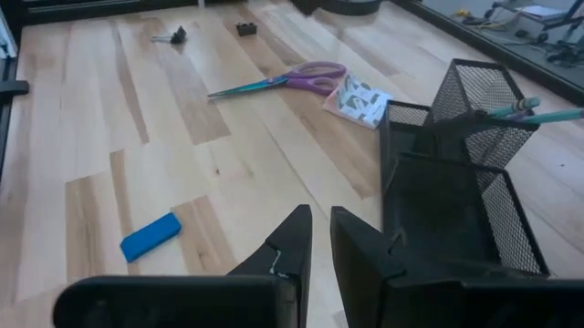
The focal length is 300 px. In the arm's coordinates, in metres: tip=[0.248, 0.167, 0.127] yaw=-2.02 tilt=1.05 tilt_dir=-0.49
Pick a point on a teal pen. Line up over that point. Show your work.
Teal pen: pixel (538, 119)
Spot straight below the gripper: (292, 315)
Offset right in the image ≈ 0.183 m
Offset up in the image ≈ 0.118 m
Image right, in the arm's axes = (cos(yaw), sin(yaw)) = (cos(-2.02), sin(-2.02)) = (-0.434, -0.901)
Image up, in the arm's axes = (-sin(yaw), cos(yaw)) = (0.901, -0.434)
Move = offset right * image right + offset up * image up = 0.183 * (-0.434, -0.901) + 0.118 * (0.901, -0.434) = (0.027, -0.216) m
Goal = tip + move = (0.248, 0.167) + (0.027, -0.216) = (0.275, -0.049) m
Distance to move = sqrt(0.027^2 + (-0.216)^2) = 0.218 m
Lined up before moving (within 0.02 m)? 0.218 >= 0.02, so no
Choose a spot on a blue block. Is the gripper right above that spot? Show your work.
Blue block: pixel (162, 229)
Spot straight below the gripper: (292, 315)
Offset right in the image ≈ -0.117 m
Offset up in the image ≈ 0.068 m
Image right, in the arm's axes = (cos(yaw), sin(yaw)) = (cos(-2.02), sin(-2.02)) = (-0.434, -0.901)
Image up, in the arm's axes = (-sin(yaw), cos(yaw)) = (0.901, -0.434)
Move = offset right * image right + offset up * image up = -0.117 * (-0.434, -0.901) + 0.068 * (0.901, -0.434) = (0.112, 0.076) m
Goal = tip + move = (0.248, 0.167) + (0.112, 0.076) = (0.360, 0.243) m
Distance to move = sqrt(0.112^2 + 0.076^2) = 0.135 m
Lined up (within 0.02 m)? 0.135 >= 0.02, so no
